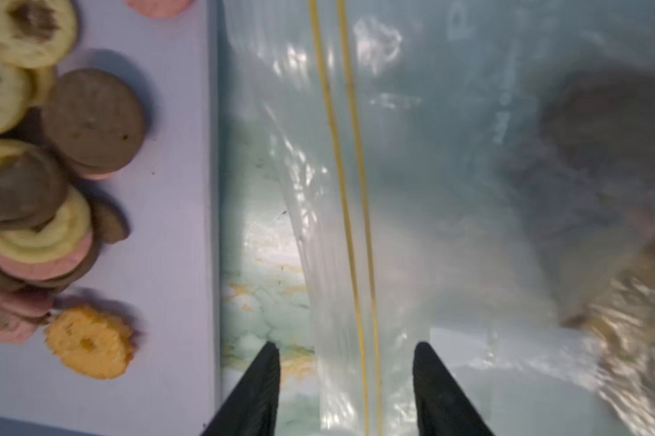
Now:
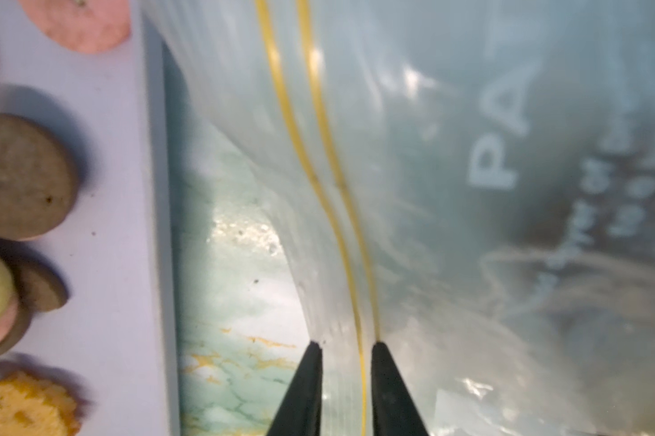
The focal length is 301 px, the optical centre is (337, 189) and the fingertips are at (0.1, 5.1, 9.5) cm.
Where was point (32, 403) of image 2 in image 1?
[96, 328]
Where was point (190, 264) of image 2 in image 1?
[230, 200]
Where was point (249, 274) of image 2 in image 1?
[278, 207]
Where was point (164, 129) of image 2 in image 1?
[216, 78]
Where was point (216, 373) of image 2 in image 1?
[250, 301]
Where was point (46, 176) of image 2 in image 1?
[124, 118]
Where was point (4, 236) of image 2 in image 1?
[86, 176]
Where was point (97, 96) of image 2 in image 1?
[164, 54]
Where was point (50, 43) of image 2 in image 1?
[130, 11]
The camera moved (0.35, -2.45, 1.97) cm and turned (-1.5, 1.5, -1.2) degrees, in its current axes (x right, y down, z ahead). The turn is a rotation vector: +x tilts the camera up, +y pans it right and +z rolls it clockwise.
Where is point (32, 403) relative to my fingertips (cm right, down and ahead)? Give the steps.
In image 1: (96, 328)
Lens distortion: small
Corrected for the turn = (96, 328) rotated by (1.5, -1.5, 1.2) degrees = (83, 316)
Shift in y = 316 − 403 = -87 px
Pixels from centre = 316 − 189 = 127 px
Depth = (focal length × move down − pixels from centre × move ahead) ÷ shift = (301 × (-2.45) − 127 × 1.97) ÷ (-87) = (-737.45 − 250.19) ÷ (-87) = -987.64 ÷ (-87) = 11.4 cm
Right of the camera ≈ -11.7 cm
Down from the camera ≈ 7.6 cm
From the fingertips = (right, down, depth) − fingertips = (-11.7, 7.6, 11.4) − (0.1, 5.1, 9.5) = (-11.8, 2.5, 1.9) cm
Between the fingers? no
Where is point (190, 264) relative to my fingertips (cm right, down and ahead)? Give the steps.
In image 1: (230, 200)
Lens distortion: small
Corrected for the turn = (230, 200) rotated by (1.5, -1.5, 1.2) degrees = (221, 190)
Shift in y = 190 − 264 = -74 px
Pixels from centre = 190 − 189 = 1 px
Depth = (focal length × move down − pixels from centre × move ahead) ÷ shift = (301 × (-2.45) − 1 × 1.97) ÷ (-74) = (-737.45 − 1.97) ÷ (-74) = -739.42 ÷ (-74) = 10.0 cm
Right of the camera ≈ -4.9 cm
Down from the camera ≈ 2.3 cm
From the fingertips = (right, down, depth) − fingertips = (-4.9, 2.3, 10.0) − (0.1, 5.1, 9.5) = (-5.0, -2.8, 0.5) cm
Between the fingers? no
